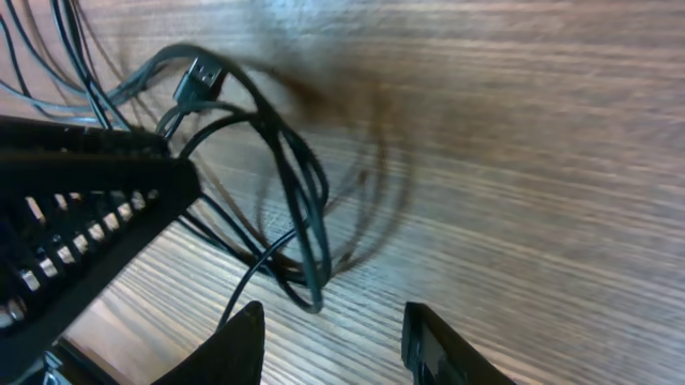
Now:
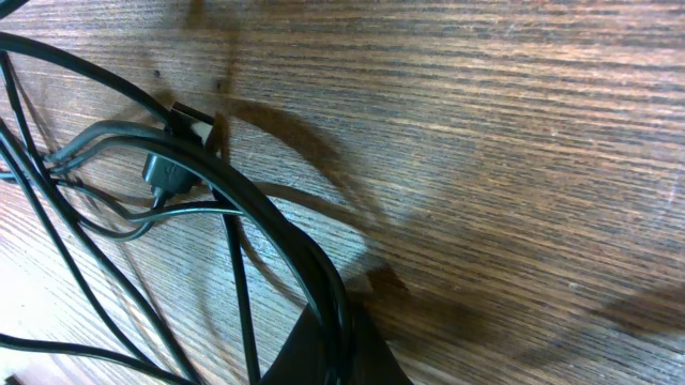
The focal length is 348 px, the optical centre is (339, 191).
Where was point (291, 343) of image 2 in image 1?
on the gripper
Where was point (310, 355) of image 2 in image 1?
on the gripper
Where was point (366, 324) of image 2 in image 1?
on the gripper
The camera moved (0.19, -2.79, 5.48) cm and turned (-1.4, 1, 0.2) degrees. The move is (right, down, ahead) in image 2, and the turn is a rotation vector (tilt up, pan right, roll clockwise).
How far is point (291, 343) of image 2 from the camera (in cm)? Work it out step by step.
In image 1: it moves with the camera, so can't triangulate
Estimated depth: about 6.9 cm
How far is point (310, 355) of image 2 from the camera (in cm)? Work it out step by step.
In image 1: it moves with the camera, so can't triangulate
Estimated depth: about 6.6 cm
